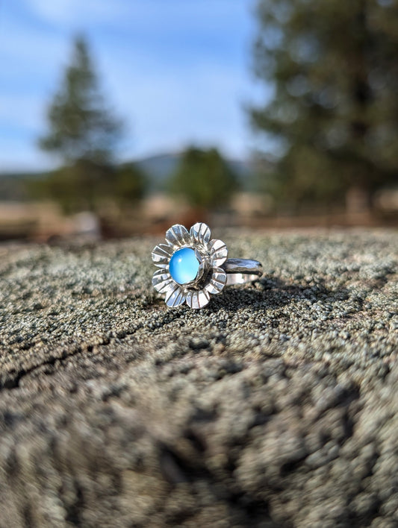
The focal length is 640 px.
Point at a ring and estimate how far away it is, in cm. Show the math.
Location: (197, 267)
Edge pixels: (153, 262), (262, 271)
Apparent span = sqrt((262 - 153)^2 + (271 - 262)^2) = 109 px
Physical span: about 2.6 cm
Depth = focal length * physical span / apparent span = 640 * 2.6 / 109 = 15.3 cm
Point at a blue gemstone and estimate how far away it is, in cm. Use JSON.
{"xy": [184, 265], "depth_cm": 14.9}
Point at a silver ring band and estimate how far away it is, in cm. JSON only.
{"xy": [242, 271], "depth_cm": 15.0}
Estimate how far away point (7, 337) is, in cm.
13.6
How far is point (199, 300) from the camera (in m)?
0.144
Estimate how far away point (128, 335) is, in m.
0.135
